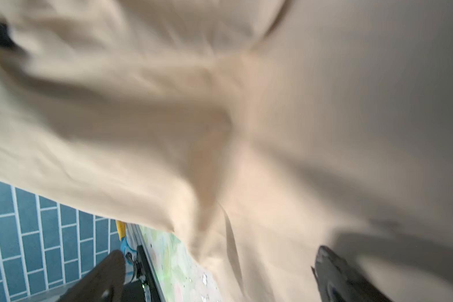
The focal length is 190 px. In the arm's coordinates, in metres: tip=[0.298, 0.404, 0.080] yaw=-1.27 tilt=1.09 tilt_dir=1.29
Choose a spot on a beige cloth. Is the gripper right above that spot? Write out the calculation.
Beige cloth: at (255, 110)
Spot straight below the gripper: (287, 231)
Offset right in the image: about -0.015 m
Offset up in the image: about 0.075 m
Image right, in the arm's axes = (cos(yaw), sin(yaw)) = (cos(-1.27), sin(-1.27)) = (0.296, -0.955)
Image up, in the arm's axes = (-sin(yaw), cos(yaw)) = (0.955, 0.296)
Move = offset right * image right + offset up * image up = -0.015 * (0.296, -0.955) + 0.075 * (0.955, 0.296) = (0.067, 0.037) m
Target = tip + move = (0.298, 0.404) + (0.067, 0.037) = (0.365, 0.441) m
Distance to move = sqrt(0.067^2 + 0.037^2) = 0.077 m
Lined up (within 0.02 m)? 0.077 >= 0.02, so no
